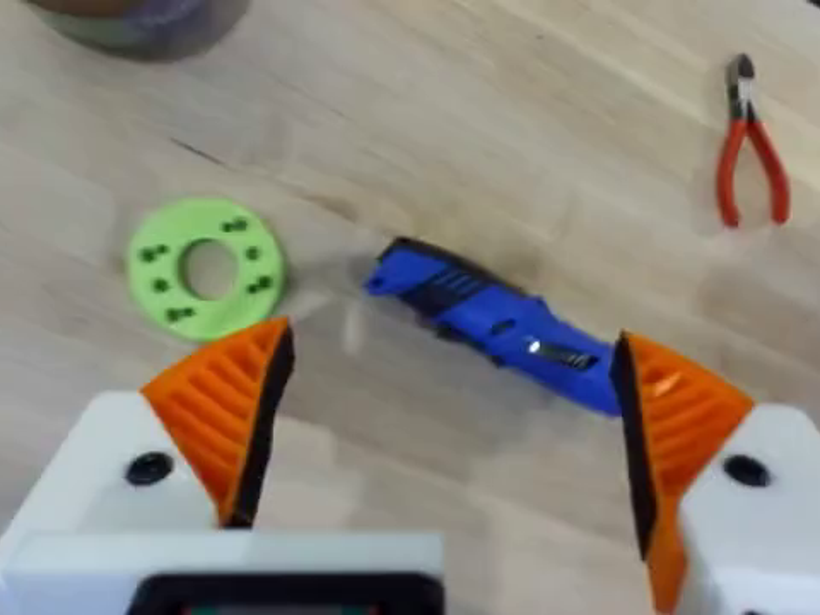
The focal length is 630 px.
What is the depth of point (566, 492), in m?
0.456
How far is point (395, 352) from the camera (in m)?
0.427
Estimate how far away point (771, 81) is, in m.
0.491
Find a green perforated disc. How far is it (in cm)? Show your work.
Position in the image: (193, 221)
Edges: (134, 295), (273, 239)
Span in pixels = sqrt((273 - 134)**2 + (295 - 239)**2) = 150 px
Actual span ~ 8.8 cm
Distance from the camera = focal length * actual span / span in pixels = 630 * 8.8 / 150 = 37.0 cm
